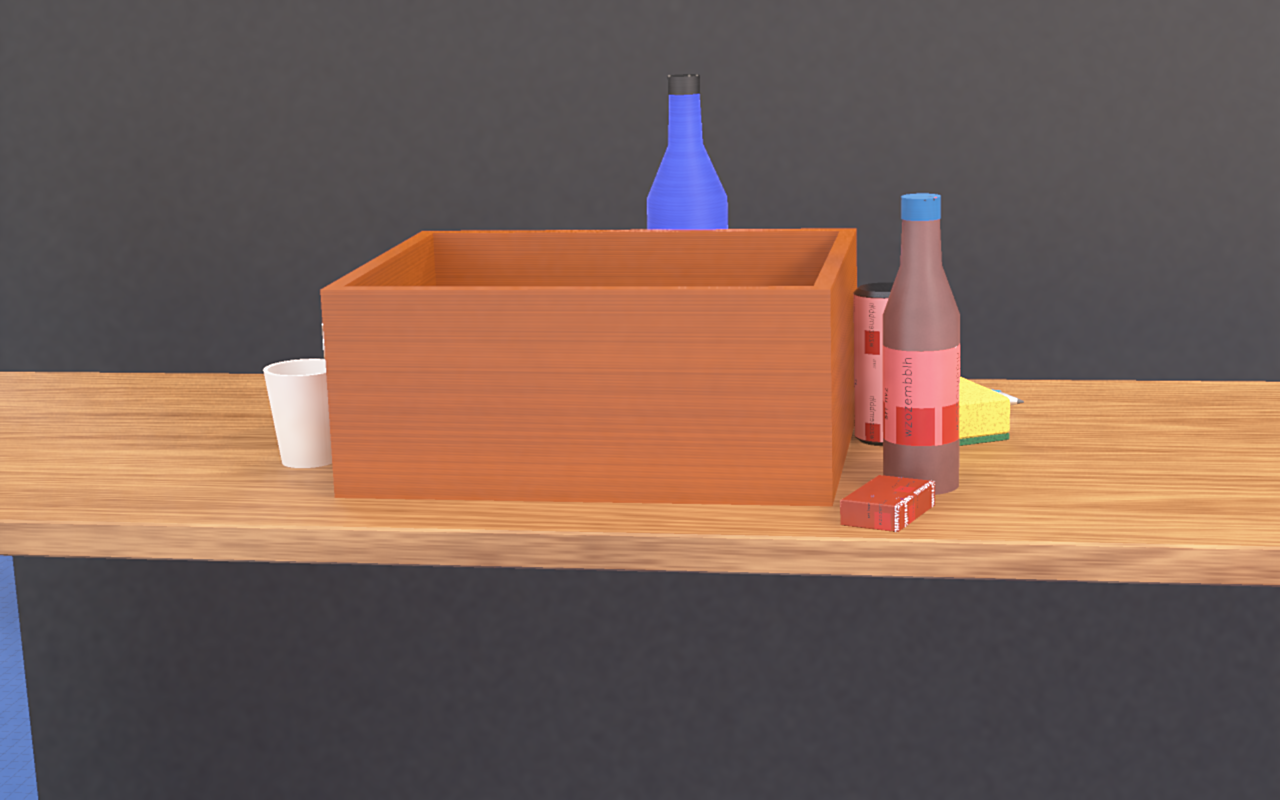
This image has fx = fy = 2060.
### For this image, is the camera closer to pixel (158, 93) or not, when compared with the bottle near (921, 356)?
a: Yes
b: No
b

### need distance the bottle near (921, 356) to pixel (334, 288)
a: 0.1 m
b: 0.2 m
c: 0.5 m
c

### Give me the depth of the cup near (300, 411).
a: 2.7 m
b: 1.7 m
b

### How much deeper does pixel (926, 584) sit in the image than pixel (632, 417)?
a: 1.4 m
b: 0.4 m
c: 0.7 m
c

### Looking at this photo, would you say pixel (1090, 424) is nearer to the camera than the box near (887, 503)?
a: Yes
b: No
b

### How far into the scene is pixel (759, 274), counting from the camera?
a: 1.2 m
b: 2.9 m
c: 1.8 m
c

